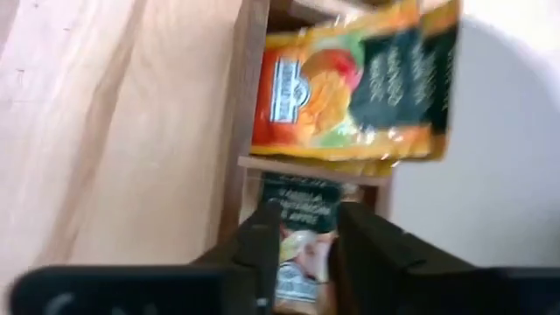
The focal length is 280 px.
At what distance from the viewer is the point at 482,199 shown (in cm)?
22.4

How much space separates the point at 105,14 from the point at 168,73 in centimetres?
3.9

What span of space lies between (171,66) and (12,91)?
0.220ft

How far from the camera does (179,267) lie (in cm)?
3.6

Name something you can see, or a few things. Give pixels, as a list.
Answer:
- orange-yellow packet [349, 87]
- pale packet [297, 229]

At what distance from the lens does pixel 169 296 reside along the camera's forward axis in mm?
35

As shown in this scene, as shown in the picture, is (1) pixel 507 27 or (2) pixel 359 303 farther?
(1) pixel 507 27

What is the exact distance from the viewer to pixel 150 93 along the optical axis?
0.462 feet

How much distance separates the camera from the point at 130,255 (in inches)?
5.37

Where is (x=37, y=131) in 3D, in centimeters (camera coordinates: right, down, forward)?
(-10.9, -1.2, 12.4)

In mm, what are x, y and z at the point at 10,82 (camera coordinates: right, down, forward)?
(-117, -33, 121)

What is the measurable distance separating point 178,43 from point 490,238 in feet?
0.879

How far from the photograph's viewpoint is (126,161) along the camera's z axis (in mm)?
137

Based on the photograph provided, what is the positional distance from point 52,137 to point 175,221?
0.067m

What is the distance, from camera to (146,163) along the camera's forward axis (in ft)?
0.458

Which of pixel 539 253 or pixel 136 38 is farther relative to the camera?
pixel 539 253

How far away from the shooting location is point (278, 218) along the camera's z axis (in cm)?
8.6

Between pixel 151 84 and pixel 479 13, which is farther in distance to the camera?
pixel 479 13
